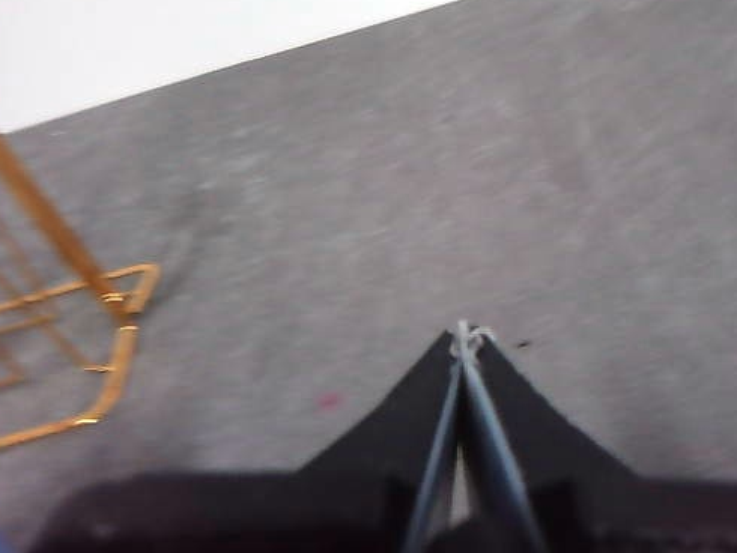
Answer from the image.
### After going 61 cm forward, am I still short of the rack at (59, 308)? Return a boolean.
false

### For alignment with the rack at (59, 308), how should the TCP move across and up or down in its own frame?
left 24.7 cm; down 12.9 cm

